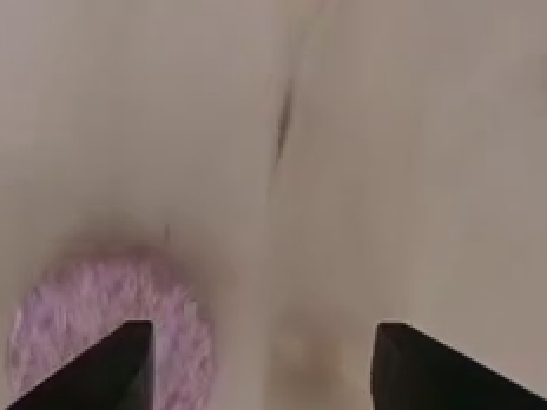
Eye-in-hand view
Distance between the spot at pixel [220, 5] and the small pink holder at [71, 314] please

about 10.6cm

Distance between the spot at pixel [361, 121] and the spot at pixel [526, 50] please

about 5.7cm

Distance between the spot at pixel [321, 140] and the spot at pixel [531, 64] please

about 7.1cm

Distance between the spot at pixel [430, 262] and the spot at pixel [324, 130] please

about 5.7cm

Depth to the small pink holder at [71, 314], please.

about 21.2cm

